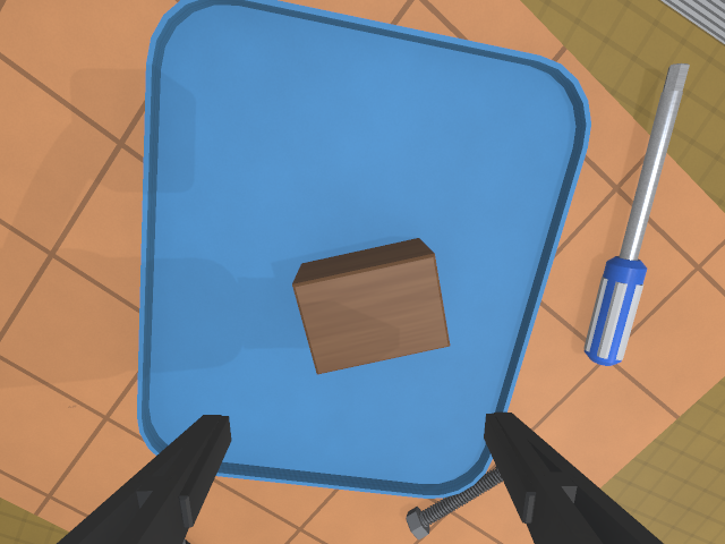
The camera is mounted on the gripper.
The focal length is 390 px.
the bolt at pixel <449, 504> camera range: 0.208 meters
the tray at pixel <330, 176> depth estimate: 0.166 meters
estimated depth of the block at pixel <372, 305>: 0.146 meters
camera-to-pixel <714, 329> distance: 0.196 meters
the screwdriver at pixel <627, 266> distance from viewpoint: 0.170 meters
